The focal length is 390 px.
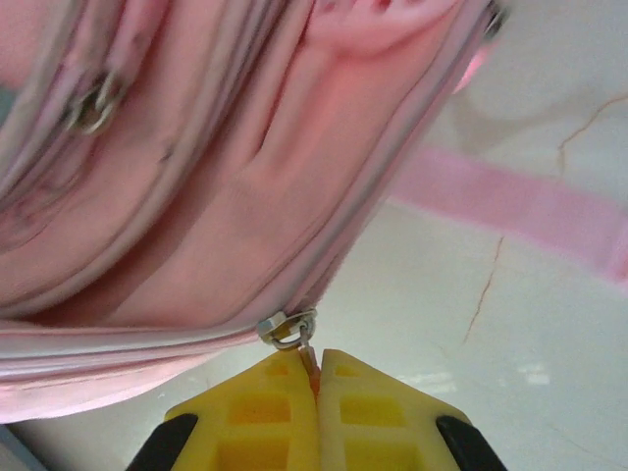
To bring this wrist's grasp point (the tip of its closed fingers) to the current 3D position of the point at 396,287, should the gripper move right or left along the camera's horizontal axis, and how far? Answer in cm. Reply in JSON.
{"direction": "right", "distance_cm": 3.5}

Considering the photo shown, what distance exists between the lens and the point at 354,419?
7.2 centimetres

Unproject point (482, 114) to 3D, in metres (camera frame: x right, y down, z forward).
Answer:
(0.067, -0.048, 0.151)

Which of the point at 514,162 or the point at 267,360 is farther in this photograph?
the point at 514,162

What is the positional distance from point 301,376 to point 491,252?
0.364ft

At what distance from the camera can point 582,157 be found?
5.75 inches

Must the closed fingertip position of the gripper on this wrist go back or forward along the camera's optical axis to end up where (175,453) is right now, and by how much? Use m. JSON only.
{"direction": "back", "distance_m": 0.040}

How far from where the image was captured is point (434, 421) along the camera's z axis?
0.204 feet

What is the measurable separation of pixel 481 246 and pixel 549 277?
29mm

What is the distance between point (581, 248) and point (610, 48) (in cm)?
7.4

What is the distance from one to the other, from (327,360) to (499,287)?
104 mm

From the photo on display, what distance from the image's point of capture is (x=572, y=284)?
0.501ft

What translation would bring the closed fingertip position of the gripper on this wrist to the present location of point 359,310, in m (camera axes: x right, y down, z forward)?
(0.020, -0.001, 0.077)

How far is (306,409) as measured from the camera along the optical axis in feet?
0.22

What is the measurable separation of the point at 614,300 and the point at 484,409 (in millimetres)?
69

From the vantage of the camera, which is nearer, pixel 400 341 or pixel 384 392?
pixel 384 392

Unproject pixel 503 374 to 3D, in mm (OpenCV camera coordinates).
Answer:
(82, 59, 163)

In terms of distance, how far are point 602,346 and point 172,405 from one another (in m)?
0.20

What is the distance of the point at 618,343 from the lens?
0.501 feet

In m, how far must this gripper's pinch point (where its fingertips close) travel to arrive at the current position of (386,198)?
0.09

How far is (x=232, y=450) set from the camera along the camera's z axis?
0.06m

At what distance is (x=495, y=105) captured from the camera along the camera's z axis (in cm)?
14.9

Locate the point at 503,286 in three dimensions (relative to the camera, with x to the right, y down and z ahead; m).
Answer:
(0.079, 0.021, 0.158)

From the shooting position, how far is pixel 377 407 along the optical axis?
0.07 metres

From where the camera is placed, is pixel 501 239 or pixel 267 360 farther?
pixel 501 239
